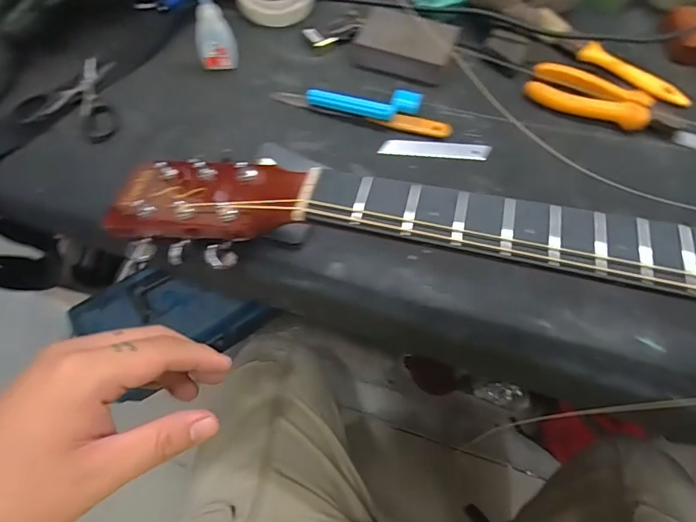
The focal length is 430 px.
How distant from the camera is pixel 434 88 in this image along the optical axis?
45.7cm

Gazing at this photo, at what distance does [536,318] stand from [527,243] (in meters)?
0.099

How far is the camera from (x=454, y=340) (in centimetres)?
35.7

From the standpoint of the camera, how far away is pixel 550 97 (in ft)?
1.476

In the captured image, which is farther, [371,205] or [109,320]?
[109,320]

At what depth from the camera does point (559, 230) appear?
275mm

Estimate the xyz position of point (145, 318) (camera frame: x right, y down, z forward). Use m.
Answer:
(-0.336, 0.095, 0.719)

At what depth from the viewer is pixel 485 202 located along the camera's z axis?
29.0 cm

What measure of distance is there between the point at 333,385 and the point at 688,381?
77.4cm

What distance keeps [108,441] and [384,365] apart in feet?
2.772

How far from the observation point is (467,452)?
3.185 ft

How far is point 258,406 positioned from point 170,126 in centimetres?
30.9

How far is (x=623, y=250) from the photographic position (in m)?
0.265

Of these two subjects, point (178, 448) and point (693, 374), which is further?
point (693, 374)

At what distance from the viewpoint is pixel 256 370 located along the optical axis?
510 millimetres

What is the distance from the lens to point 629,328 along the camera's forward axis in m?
0.345

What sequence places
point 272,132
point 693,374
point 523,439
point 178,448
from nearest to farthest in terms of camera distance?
point 178,448 < point 693,374 < point 272,132 < point 523,439

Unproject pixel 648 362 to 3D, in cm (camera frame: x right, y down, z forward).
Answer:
(23.1, 7.8, 33.4)

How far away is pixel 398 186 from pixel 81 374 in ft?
0.706

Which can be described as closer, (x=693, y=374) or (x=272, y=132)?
(x=693, y=374)

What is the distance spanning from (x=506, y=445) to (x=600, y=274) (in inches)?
33.67

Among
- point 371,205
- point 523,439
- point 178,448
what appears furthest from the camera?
point 523,439

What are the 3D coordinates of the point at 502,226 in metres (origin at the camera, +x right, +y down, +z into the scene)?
(0.099, -0.022, 0.278)
